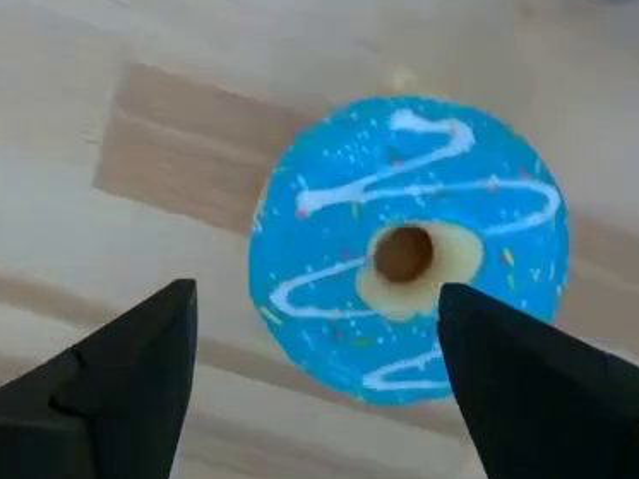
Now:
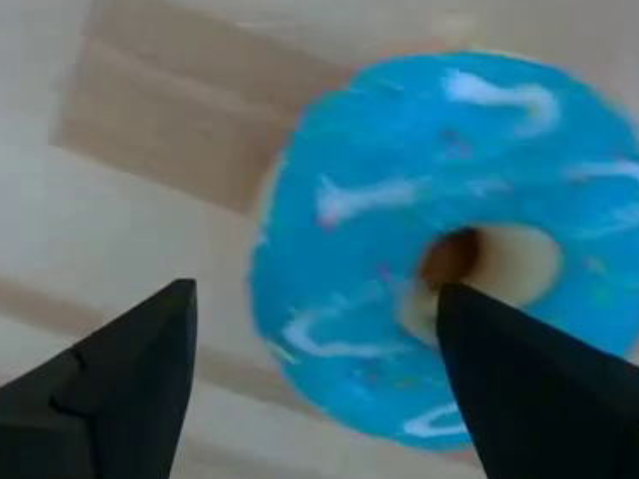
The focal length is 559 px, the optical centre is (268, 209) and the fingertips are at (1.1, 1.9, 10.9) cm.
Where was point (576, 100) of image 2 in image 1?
[486, 129]
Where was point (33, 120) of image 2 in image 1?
[77, 170]
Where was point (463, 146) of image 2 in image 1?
[403, 162]
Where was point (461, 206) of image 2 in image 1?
[403, 206]
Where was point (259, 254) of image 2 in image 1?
[254, 242]
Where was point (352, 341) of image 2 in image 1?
[320, 306]
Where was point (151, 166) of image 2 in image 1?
[169, 200]
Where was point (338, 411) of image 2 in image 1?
[310, 366]
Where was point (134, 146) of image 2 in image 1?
[155, 185]
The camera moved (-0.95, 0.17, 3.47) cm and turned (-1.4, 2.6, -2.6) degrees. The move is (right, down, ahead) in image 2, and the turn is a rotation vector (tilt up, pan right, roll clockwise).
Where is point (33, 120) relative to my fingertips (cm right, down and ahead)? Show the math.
Match in image 1: (77, 170)
Lens distortion: small
Without the rotation = (77, 170) rotated by (1.4, -2.6, 2.6) degrees = (50, 146)
Parallax in y = 146 - 120 = 26 px
Pixels from centre = 146 - 209 = -63 px
Depth = (focal length * move down - pixels from centre * move ahead) / parallax = (559 * 0.17 - (-63) * 3.47) / 26 = (95.03 - (-218.61)) / 26 = 313.64 / 26 = 12.1 cm
Right of the camera = (x - centre x) * depth / focal length = (33 - 268) * 12.1 / 559 = -5.1 cm
Down from the camera = (y - centre y) * depth / focal length = (120 - 209) * 12.1 / 559 = -1.9 cm
Offset = (right, down, depth) - fingertips = (-5.1, -1.9, 12.1) - (1.1, 1.9, 10.9) = (-6.2, -3.8, 1.2) cm
Is that point where the fingertips would close? no
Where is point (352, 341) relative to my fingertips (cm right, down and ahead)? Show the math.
Match in image 1: (320, 306)
Lens distortion: small
Without the rotation = (320, 306) rotated by (1.4, -2.6, 2.6) degrees = (290, 293)
Parallax in x = 290 - 352 = -62 px
Pixels from centre = 290 - 268 = 22 px
Depth = (focal length * move right - pixels from centre * move ahead) / parallax = (559 * (-0.95) - 22 * 3.47) / (-62) = (-531.05 - 76.34) / (-62) = -607.39 / (-62) = 9.8 cm
Right of the camera = (x - centre x) * depth / focal length = (352 - 268) * 9.8 / 559 = 1.5 cm
Down from the camera = (y - centre y) * depth / focal length = (341 - 209) * 9.8 / 559 = 2.3 cm
Offset = (right, down, depth) - fingertips = (1.5, 2.3, 9.8) - (1.1, 1.9, 10.9) = (0.4, 0.4, -1.1) cm
Is that point where the fingertips would close? yes
